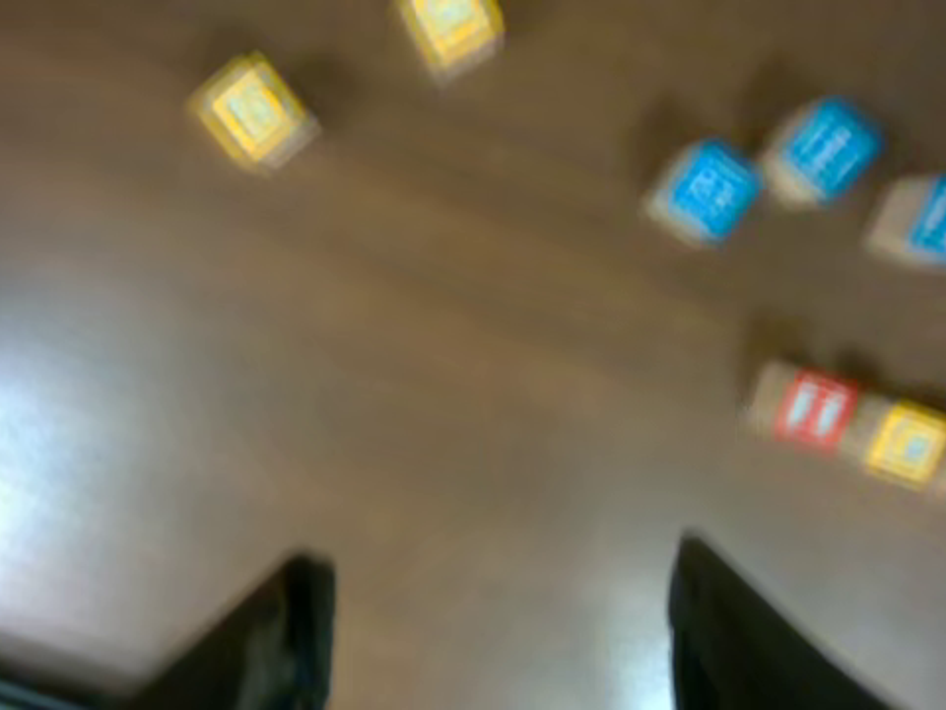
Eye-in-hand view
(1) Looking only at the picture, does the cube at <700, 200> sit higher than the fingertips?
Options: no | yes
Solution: yes
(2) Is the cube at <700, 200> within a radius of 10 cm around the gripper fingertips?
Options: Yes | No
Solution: No
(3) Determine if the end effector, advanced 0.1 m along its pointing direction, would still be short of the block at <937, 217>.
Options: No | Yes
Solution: Yes
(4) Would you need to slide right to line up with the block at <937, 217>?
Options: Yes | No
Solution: Yes
